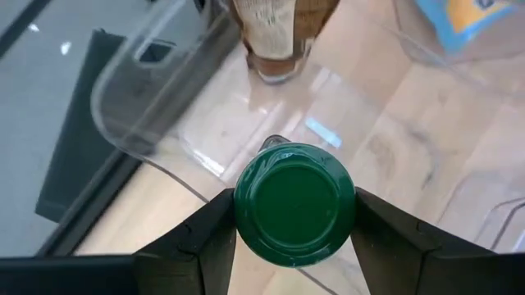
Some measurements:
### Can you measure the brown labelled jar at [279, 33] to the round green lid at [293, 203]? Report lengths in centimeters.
Around 12.8 cm.

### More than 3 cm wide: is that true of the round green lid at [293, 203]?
Yep.

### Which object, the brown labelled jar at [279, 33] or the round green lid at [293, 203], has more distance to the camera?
The brown labelled jar.

